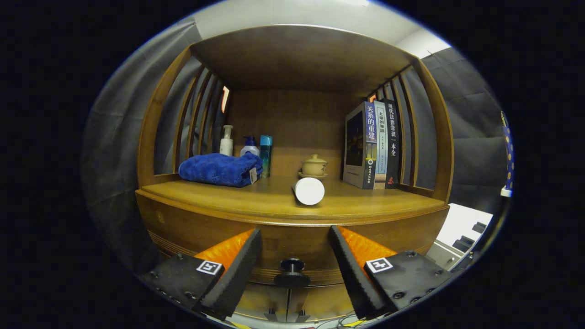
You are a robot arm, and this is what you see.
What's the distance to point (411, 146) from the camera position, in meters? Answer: It's 0.282 meters away.
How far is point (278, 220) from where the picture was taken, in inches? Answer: I'd say 6.2 inches.
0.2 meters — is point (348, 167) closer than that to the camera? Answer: no
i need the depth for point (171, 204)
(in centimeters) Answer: Approximately 15.6 centimeters.
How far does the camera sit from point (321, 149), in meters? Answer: Around 0.561 meters.
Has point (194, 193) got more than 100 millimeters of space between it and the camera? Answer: yes
